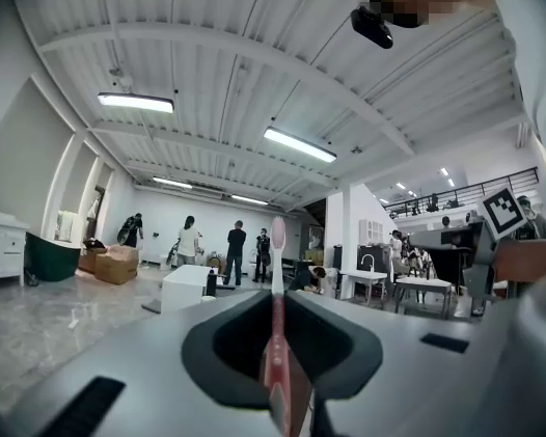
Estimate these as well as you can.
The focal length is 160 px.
Relative to the camera, is the spot at 261,214 nearer than the spot at 282,124? (yes/no)
Answer: no
Next: the spot at 387,138 or the spot at 214,213, which is closer to the camera? Answer in a sentence.
Answer: The closer one is the spot at 387,138.
For this image, is the camera closer to the spot at 285,174 or not, when compared with the spot at 334,139? (yes/no)
Answer: no
Give me the depth of the spot at 191,272. Answer in a sentence.
Answer: I'd say 2.2 m.
